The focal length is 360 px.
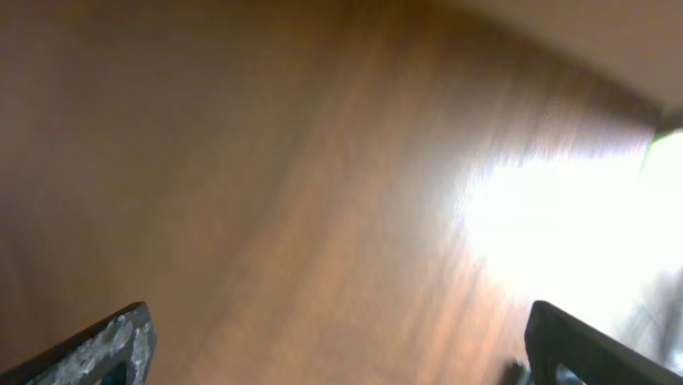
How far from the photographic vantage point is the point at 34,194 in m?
0.369

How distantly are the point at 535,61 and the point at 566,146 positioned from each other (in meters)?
0.107

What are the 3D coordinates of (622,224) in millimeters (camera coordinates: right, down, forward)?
(333, 37, 420)

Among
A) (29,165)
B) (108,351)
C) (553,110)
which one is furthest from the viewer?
(553,110)

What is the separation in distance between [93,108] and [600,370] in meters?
0.457

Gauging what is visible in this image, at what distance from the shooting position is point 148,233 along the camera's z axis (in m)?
0.376

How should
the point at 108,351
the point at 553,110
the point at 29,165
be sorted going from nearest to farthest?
the point at 108,351, the point at 29,165, the point at 553,110

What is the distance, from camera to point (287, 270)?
1.265 feet

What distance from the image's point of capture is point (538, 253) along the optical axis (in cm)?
40.9

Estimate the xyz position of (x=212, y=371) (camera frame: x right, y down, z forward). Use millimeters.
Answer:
(-135, 187, 375)

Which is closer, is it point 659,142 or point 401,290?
point 401,290

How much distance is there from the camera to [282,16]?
0.397 meters

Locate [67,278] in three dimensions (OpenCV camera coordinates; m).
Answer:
(-0.282, 0.088, 0.368)

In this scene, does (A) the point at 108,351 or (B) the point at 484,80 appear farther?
(B) the point at 484,80

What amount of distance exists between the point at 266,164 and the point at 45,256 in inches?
9.62

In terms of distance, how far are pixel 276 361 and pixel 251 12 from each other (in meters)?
0.380

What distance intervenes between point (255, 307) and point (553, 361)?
34.6 centimetres

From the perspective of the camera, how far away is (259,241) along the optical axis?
0.384 meters

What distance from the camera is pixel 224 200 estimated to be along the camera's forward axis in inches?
15.09

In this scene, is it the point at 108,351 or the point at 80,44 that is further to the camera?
the point at 80,44

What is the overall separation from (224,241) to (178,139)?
4.71 inches

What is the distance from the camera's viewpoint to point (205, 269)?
1.243ft

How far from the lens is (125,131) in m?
0.379
